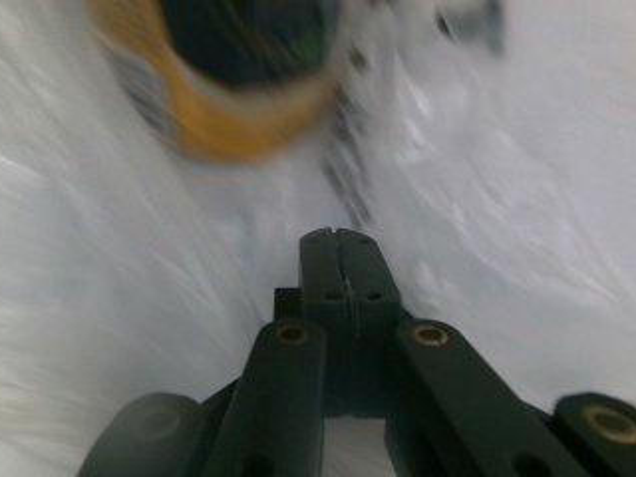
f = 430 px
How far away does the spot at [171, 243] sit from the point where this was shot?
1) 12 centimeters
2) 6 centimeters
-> 1
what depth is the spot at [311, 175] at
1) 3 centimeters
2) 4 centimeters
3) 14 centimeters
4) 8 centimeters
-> 3
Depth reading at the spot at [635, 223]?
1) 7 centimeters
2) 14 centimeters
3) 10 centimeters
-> 2
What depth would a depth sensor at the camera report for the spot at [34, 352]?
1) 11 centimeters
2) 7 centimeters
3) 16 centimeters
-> 1
